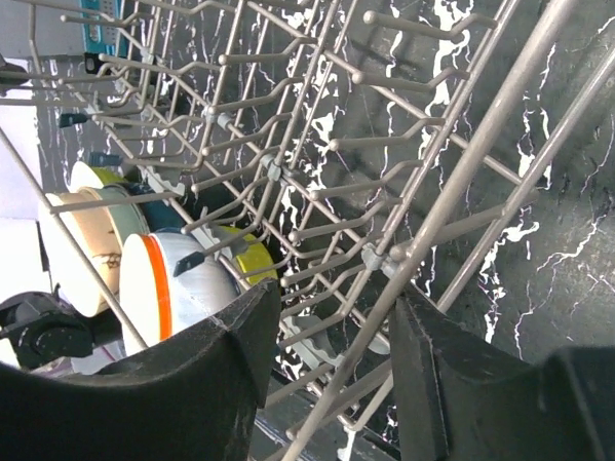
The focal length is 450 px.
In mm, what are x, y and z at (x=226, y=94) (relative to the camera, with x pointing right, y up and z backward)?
(-73, 123, -415)

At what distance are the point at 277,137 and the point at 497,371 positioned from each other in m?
0.330

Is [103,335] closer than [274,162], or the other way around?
[274,162]

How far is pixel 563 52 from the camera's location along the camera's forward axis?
0.219 m

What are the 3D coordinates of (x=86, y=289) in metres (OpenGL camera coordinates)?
(-0.195, -0.052, -0.416)

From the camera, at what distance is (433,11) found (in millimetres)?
264

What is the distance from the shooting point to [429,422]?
0.070 meters

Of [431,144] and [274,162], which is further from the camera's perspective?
[274,162]

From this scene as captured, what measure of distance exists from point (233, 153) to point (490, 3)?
0.838ft

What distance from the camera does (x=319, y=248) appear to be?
36.7 centimetres

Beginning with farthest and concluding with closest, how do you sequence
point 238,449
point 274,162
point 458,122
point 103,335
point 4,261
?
point 4,261
point 103,335
point 274,162
point 458,122
point 238,449

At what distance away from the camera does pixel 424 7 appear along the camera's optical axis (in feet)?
0.877

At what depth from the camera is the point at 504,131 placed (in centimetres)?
24.7

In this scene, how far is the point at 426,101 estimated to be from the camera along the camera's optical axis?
0.278m

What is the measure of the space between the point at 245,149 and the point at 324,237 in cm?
11.5

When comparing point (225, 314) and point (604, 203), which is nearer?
point (225, 314)

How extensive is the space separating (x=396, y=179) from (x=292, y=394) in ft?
0.826

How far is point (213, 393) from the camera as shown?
0.255 ft

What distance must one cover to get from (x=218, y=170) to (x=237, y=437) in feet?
1.205

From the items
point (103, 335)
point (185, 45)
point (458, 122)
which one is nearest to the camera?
point (458, 122)

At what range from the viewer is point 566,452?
33 mm

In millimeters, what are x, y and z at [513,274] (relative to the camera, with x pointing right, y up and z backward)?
(126, -27, -260)

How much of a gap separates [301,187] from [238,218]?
6.8 cm
